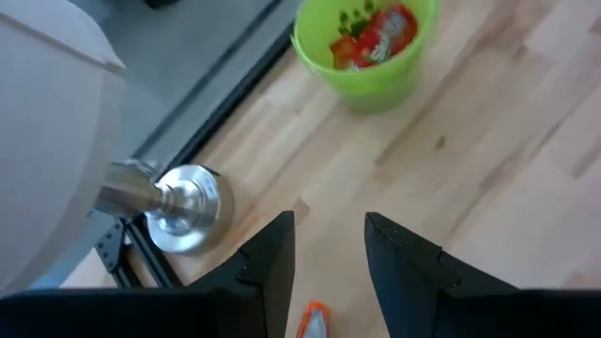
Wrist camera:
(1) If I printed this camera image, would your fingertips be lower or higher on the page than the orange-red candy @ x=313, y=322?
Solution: higher
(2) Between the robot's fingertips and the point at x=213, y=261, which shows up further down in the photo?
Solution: the point at x=213, y=261
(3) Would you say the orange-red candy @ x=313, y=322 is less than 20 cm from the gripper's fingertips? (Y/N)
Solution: N
